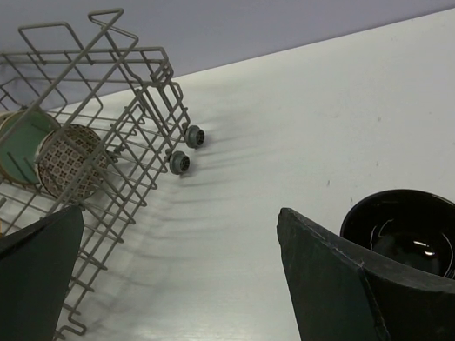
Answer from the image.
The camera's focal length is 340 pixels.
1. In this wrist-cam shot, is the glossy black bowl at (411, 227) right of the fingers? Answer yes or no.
Yes
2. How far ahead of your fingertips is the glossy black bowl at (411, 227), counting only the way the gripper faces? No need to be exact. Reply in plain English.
For the fingertips to be even with the glossy black bowl at (411, 227), the arm must advance 0.09 m.
